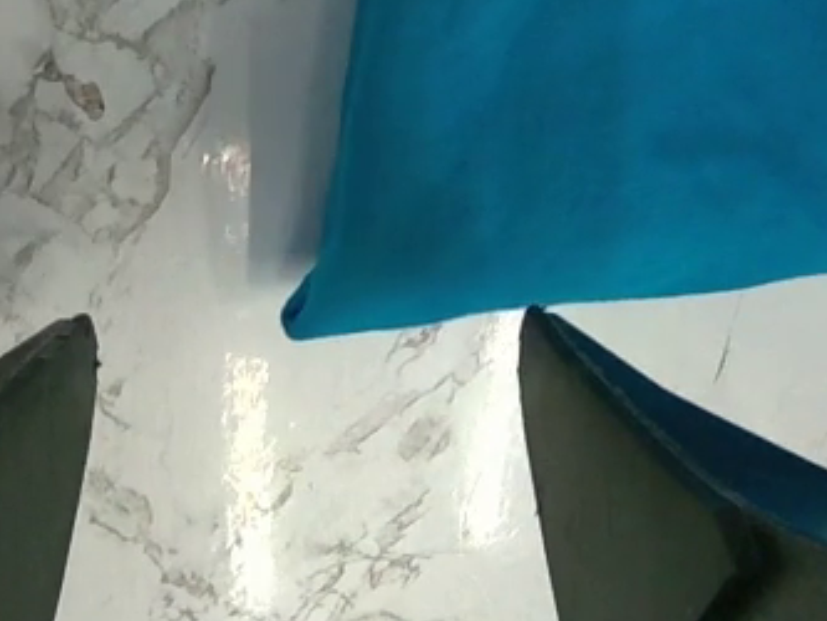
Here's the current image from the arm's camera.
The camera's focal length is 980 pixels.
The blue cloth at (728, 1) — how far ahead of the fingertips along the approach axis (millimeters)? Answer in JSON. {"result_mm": 49}
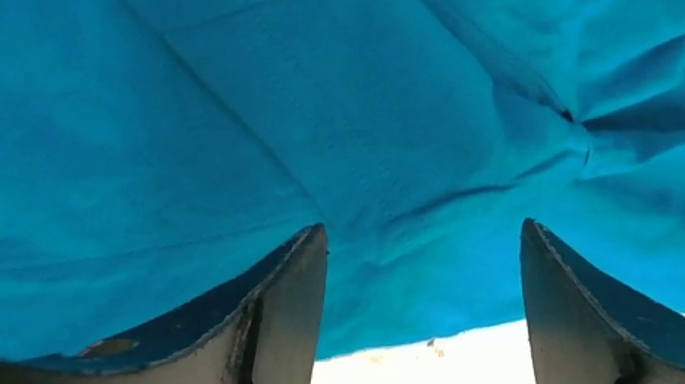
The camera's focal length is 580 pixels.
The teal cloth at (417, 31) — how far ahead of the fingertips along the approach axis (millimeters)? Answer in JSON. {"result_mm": 56}
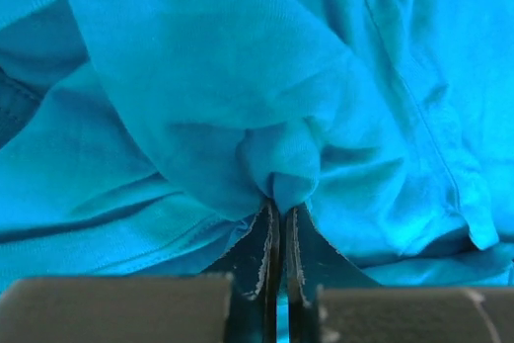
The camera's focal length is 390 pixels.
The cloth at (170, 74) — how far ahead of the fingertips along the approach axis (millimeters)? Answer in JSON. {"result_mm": 12}
